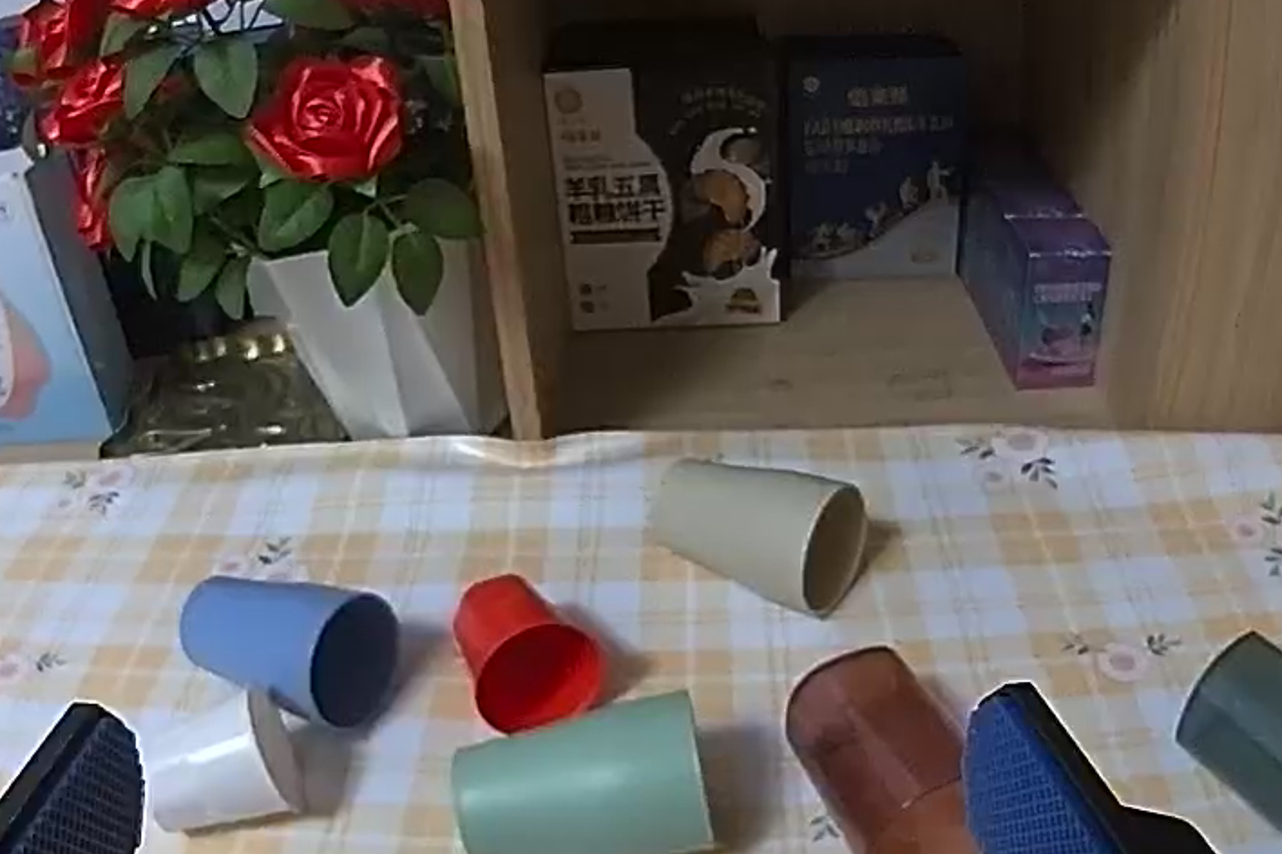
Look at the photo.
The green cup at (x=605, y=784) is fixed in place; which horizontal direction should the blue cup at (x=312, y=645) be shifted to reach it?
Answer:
right
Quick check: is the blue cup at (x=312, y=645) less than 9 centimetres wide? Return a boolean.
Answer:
true
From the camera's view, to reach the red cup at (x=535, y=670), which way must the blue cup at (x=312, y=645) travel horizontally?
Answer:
right
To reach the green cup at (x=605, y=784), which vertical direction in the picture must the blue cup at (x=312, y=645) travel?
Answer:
down
